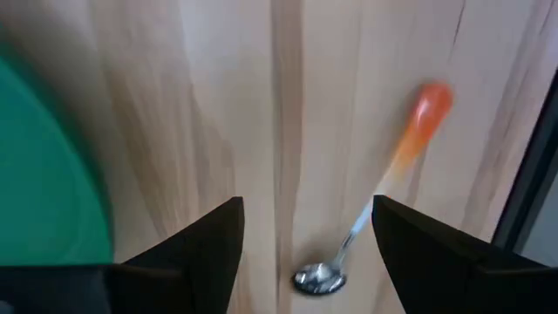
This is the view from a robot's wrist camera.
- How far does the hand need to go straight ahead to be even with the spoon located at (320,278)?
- 7.2 centimetres.
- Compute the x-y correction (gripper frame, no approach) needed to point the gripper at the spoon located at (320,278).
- Right by 1.9 centimetres and down by 10.1 centimetres.
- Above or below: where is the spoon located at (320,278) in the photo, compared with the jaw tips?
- Below.
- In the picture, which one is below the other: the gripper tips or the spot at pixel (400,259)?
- The spot at pixel (400,259).
